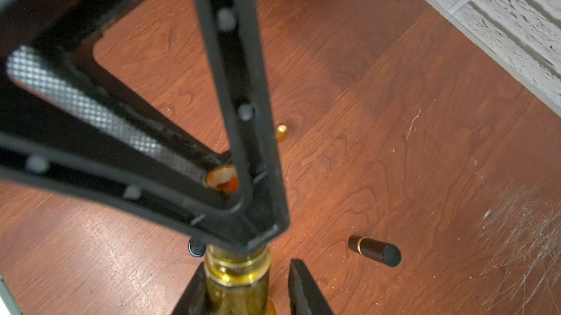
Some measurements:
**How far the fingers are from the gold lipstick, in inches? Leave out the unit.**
0.9

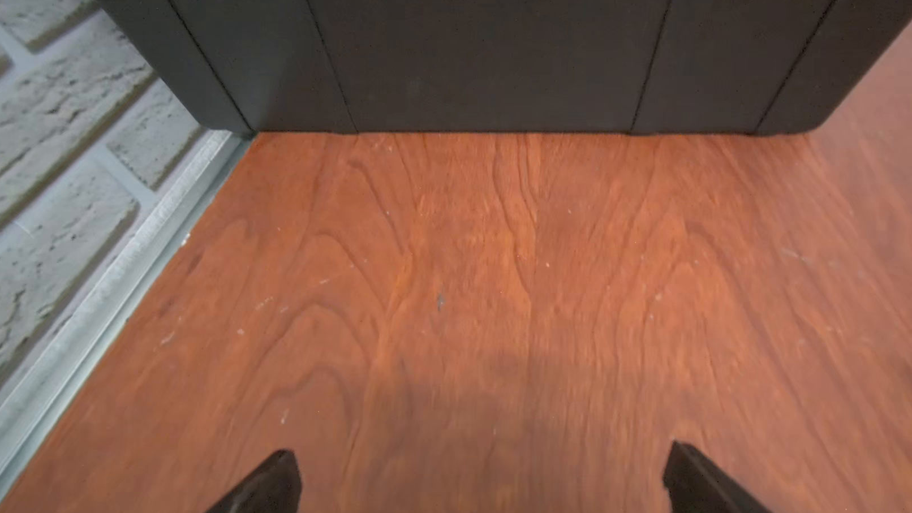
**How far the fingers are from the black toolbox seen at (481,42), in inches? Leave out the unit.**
7.1

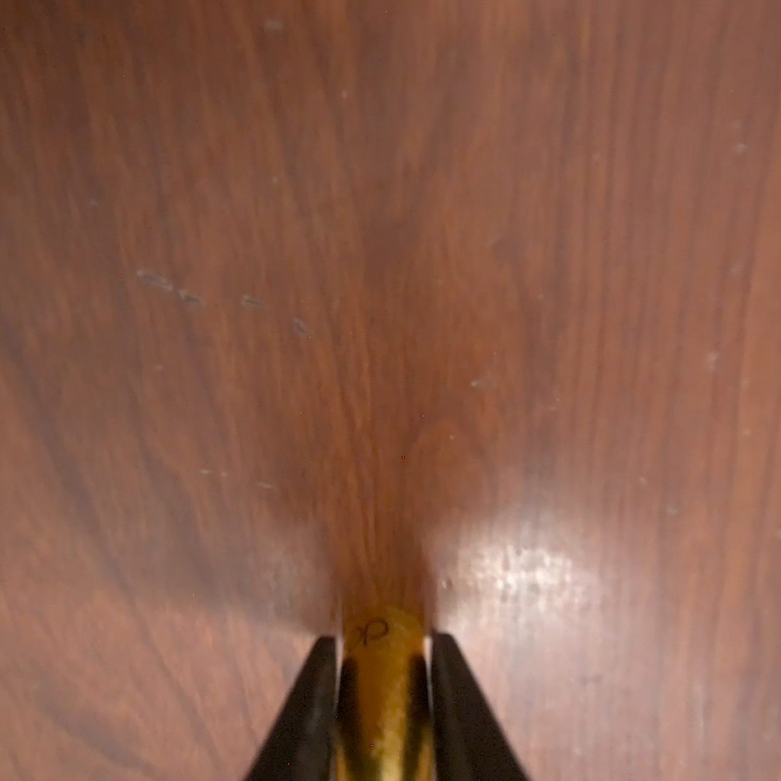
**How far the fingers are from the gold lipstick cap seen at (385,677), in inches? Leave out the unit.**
0.6

